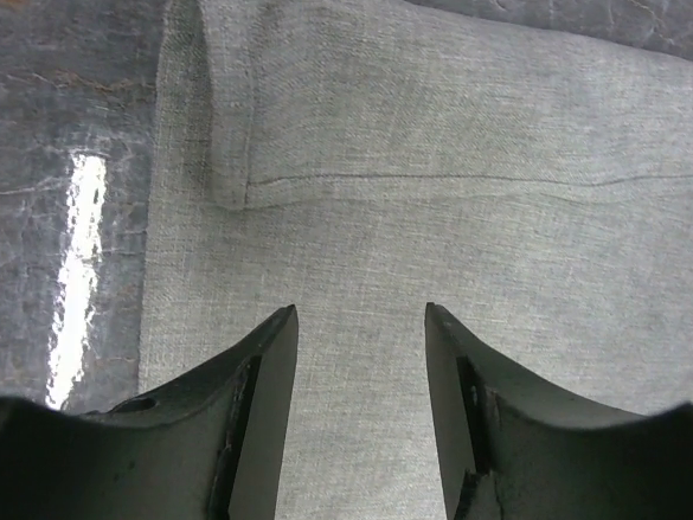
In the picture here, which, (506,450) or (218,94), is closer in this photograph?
(506,450)

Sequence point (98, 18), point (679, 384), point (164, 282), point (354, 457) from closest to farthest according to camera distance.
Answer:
point (98, 18) < point (164, 282) < point (354, 457) < point (679, 384)

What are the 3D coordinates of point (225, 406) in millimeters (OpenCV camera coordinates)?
(-20, 24, 76)

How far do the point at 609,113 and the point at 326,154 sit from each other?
5.17 inches

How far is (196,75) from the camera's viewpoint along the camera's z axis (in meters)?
0.151

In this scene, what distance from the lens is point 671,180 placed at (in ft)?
0.726

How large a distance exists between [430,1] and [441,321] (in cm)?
11.7

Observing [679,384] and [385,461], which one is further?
[679,384]

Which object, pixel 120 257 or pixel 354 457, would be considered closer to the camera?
pixel 120 257

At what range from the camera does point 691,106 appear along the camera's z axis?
213 mm

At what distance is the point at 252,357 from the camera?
0.102 meters

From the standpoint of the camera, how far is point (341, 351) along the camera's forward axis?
19.1cm

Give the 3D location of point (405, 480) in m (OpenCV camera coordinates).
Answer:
(0.028, 0.105, 0.219)

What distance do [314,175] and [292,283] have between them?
0.042m

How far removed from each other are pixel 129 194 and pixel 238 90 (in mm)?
50

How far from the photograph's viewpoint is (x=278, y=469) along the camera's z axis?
4.78 inches

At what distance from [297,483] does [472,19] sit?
0.664 ft

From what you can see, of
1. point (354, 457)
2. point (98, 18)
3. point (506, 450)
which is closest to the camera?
point (506, 450)

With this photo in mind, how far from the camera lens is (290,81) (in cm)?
15.9

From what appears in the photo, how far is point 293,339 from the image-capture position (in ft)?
0.462

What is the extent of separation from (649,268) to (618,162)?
0.206 feet

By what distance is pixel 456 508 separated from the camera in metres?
0.100

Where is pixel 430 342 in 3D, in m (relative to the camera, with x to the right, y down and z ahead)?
(0.026, 0.026, 0.143)
